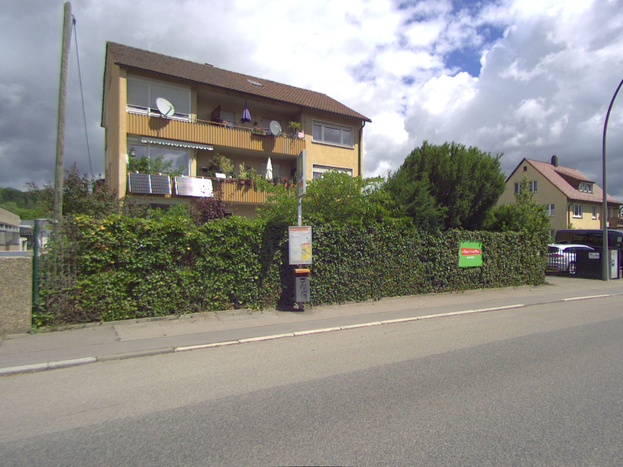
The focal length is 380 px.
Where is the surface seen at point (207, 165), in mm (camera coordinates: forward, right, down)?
(20943, -5628, -3563)

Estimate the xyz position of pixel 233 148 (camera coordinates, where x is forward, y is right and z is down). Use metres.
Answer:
(21.18, -4.29, -4.50)

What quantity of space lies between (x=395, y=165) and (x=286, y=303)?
21.1 ft

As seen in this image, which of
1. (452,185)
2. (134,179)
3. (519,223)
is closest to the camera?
(452,185)

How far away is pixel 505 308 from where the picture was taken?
9342 millimetres

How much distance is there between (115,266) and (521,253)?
1302 centimetres

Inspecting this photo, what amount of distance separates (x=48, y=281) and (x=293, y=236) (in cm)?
473

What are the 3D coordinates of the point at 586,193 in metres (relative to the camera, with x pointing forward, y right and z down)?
(44.00, 31.86, -4.40)

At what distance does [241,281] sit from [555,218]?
4394cm

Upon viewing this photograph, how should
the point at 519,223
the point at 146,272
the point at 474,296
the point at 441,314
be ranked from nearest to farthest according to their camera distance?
the point at 146,272 < the point at 441,314 < the point at 474,296 < the point at 519,223

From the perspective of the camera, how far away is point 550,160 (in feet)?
156

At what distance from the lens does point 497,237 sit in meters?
13.1

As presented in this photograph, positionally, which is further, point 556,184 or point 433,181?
point 556,184

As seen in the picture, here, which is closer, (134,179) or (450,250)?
(450,250)

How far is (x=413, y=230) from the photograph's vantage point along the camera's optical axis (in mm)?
10991

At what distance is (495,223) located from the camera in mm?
14887

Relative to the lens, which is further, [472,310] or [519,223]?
[519,223]

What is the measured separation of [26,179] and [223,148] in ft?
30.7

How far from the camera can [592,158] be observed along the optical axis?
16.5m

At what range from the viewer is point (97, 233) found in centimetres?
700

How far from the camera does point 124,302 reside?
722cm

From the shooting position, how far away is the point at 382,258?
1035 cm

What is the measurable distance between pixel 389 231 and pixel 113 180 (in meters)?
14.3
